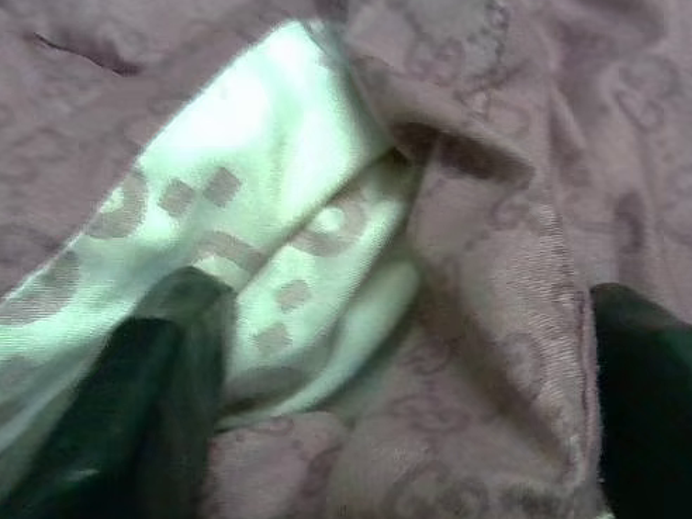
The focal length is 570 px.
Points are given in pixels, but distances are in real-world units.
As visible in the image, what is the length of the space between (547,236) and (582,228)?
29 mm

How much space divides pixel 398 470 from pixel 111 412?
0.112 feet

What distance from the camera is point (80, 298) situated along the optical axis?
8.8cm

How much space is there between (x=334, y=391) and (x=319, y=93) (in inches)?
2.10

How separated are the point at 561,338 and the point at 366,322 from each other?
0.039 m

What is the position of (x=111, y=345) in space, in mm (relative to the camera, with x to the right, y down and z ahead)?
(-30, 11, 73)

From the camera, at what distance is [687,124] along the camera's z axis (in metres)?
0.117

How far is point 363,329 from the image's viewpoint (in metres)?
0.102

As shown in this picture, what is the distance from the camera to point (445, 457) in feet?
0.226

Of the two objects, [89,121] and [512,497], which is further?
[89,121]

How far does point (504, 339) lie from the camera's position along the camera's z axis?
0.073 metres

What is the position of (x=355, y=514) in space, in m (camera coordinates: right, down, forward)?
(0.001, 0.031, 0.070)

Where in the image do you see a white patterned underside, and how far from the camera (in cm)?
(263,222), 10.1 cm

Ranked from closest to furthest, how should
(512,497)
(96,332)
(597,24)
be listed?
(512,497) < (96,332) < (597,24)

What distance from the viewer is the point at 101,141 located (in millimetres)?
100

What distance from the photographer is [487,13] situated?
99mm

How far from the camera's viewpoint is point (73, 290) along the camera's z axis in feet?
0.289

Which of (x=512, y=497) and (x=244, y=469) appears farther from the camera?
(x=244, y=469)
